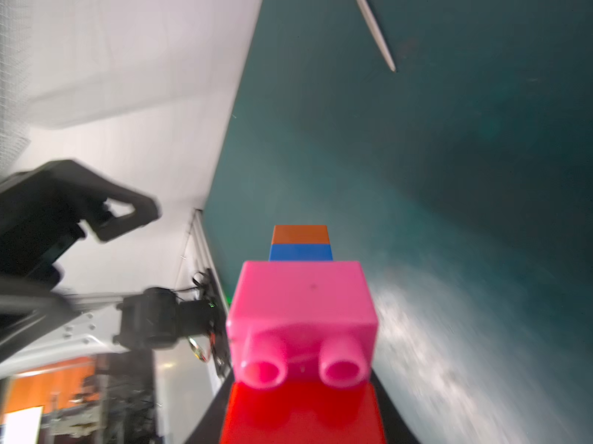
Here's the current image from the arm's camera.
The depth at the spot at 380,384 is 3 inches.
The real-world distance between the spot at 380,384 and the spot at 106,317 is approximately 18 inches.
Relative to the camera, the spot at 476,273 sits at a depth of 7 inches.
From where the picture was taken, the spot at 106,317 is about 15 inches away.
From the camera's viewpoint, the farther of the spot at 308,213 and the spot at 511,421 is the spot at 308,213.
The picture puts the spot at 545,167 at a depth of 6 inches.
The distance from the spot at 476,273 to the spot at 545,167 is 3 inches.
